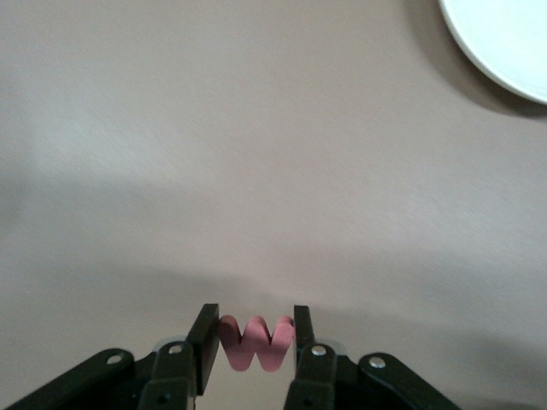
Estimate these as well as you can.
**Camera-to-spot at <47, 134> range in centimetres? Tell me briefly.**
22.8 centimeters or so.

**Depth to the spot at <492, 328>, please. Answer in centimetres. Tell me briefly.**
Roughly 23.3 centimeters from the viewpoint.

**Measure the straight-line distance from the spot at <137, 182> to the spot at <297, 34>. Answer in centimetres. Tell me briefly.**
Around 15.2 centimeters.

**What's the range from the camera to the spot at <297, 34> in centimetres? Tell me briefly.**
Looks like 23.0 centimeters.

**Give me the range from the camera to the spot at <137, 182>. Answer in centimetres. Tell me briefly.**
Depth: 22.9 centimeters.

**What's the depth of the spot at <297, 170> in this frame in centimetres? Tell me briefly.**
About 23.0 centimeters from the camera.

